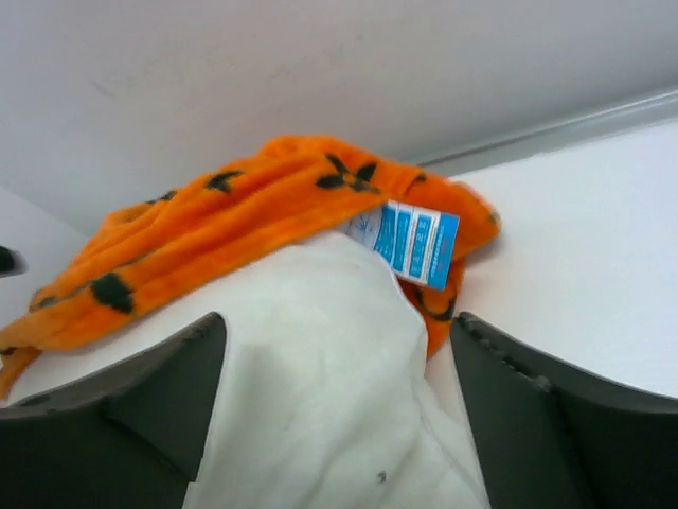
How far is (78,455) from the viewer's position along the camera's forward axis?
0.217ft

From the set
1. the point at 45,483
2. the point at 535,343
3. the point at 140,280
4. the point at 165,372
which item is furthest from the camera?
the point at 535,343

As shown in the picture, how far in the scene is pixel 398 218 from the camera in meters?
0.23

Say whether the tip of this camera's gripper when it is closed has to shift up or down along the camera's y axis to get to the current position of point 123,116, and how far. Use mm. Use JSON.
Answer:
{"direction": "up", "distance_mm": 195}

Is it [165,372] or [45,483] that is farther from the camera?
[165,372]

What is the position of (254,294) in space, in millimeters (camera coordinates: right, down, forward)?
(-38, 17, 185)

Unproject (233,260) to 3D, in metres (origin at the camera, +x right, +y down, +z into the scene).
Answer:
(-0.053, 0.002, 0.204)

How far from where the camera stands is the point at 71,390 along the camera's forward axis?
3.24 inches

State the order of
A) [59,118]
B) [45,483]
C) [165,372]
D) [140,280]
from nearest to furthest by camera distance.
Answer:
[45,483] → [165,372] → [140,280] → [59,118]

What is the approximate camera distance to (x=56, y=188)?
26.77 inches

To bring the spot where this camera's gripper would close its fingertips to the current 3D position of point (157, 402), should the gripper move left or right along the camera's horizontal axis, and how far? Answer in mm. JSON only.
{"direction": "left", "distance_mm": 39}

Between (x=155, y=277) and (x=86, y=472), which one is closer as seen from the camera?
(x=86, y=472)

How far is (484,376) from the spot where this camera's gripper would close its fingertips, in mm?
54

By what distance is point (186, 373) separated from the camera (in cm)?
11.1

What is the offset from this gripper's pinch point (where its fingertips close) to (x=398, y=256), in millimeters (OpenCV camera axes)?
(34, -23, 88)

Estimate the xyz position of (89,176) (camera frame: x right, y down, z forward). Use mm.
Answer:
(-384, -120, 635)

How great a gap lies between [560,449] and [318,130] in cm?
44.5

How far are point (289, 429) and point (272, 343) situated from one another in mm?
34

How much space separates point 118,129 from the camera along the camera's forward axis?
537 millimetres

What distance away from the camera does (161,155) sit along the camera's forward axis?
1.851 feet

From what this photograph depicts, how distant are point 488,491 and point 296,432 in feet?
0.21

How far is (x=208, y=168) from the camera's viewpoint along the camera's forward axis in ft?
1.88

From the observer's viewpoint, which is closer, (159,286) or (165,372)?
(165,372)

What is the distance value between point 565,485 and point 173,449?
87mm

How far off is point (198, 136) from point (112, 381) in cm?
48.6

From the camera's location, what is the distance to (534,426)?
0.284ft

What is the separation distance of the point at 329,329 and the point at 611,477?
0.12 metres
